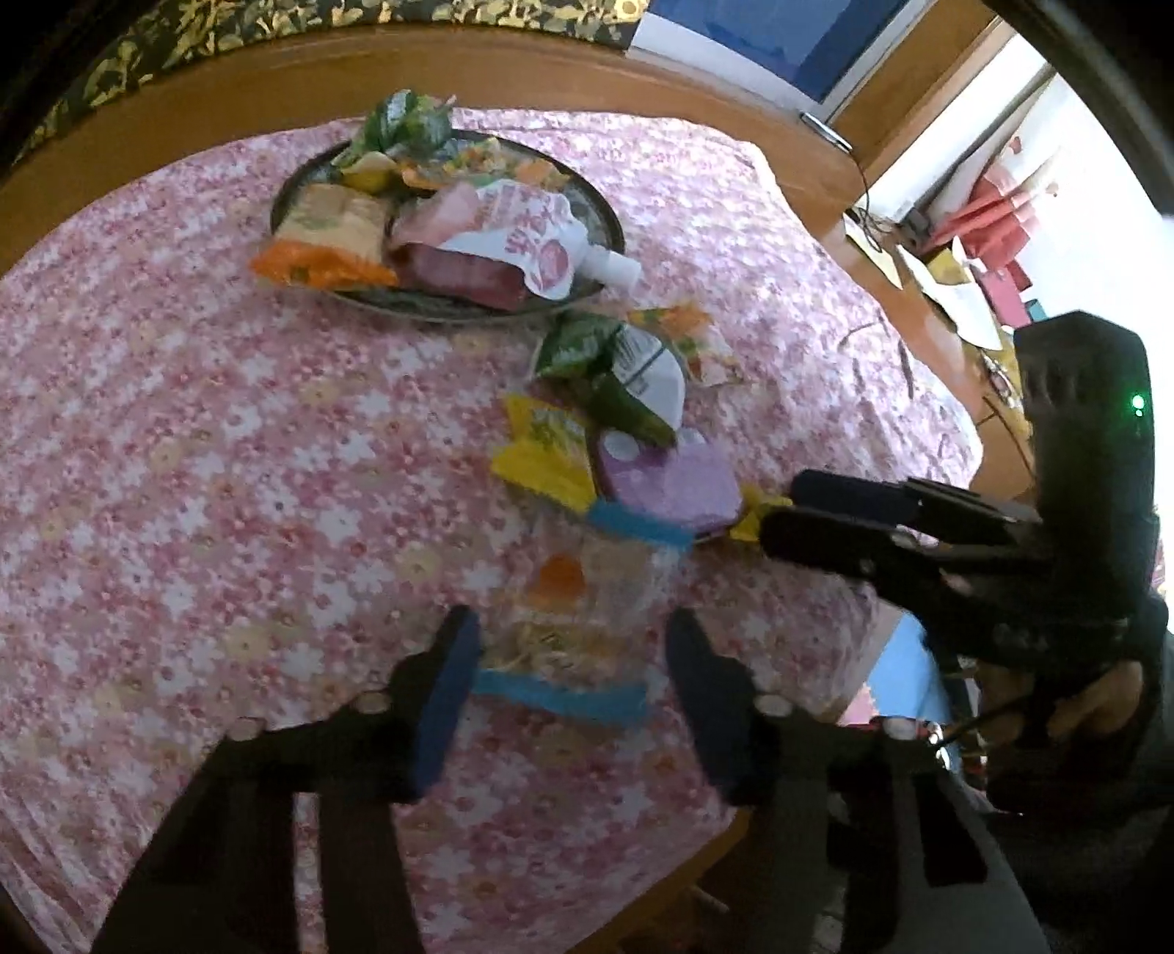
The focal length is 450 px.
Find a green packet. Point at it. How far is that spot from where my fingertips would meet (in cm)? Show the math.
Where the fingertips would meet: at (566, 617), depth ≈ 13.1 cm
Green packet: at (621, 372), depth ≈ 14.5 cm
Ahead = object depth − fingertip depth = 14.5 − 13.1 = 1.4 cm
Right of the fingertips ≈ 1.9 cm
Down from the fingertips ≈ -7.8 cm
Straight-line distance = √(ahead² + right² + down²) = √(1.4² + 1.9² + (-7.8)²) = 8.1 cm
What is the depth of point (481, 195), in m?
0.15
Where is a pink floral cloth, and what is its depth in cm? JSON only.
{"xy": [250, 498], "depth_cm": 11.4}
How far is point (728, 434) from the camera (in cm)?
19.5
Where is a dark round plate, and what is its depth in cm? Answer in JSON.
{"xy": [588, 207], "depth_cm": 21.4}
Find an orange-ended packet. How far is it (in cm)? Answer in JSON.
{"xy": [328, 243], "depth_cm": 11.3}
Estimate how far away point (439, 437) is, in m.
0.14
